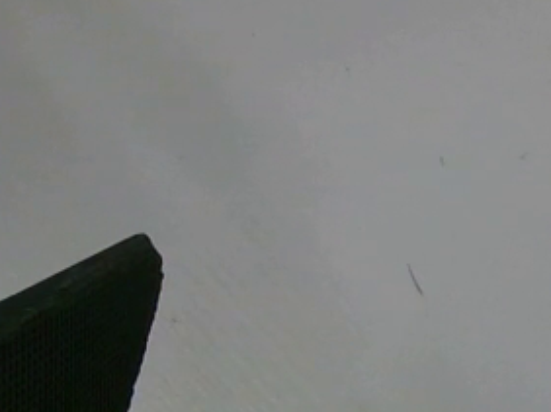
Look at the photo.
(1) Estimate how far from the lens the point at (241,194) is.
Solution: 273 mm
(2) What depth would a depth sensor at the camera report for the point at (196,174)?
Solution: 272 mm
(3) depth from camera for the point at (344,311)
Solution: 265 mm
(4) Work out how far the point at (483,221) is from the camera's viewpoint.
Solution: 301 mm
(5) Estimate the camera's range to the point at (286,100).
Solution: 299 mm
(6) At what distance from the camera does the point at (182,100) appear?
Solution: 284 mm
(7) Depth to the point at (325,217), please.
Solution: 280 mm
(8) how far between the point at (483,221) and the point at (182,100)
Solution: 125 mm
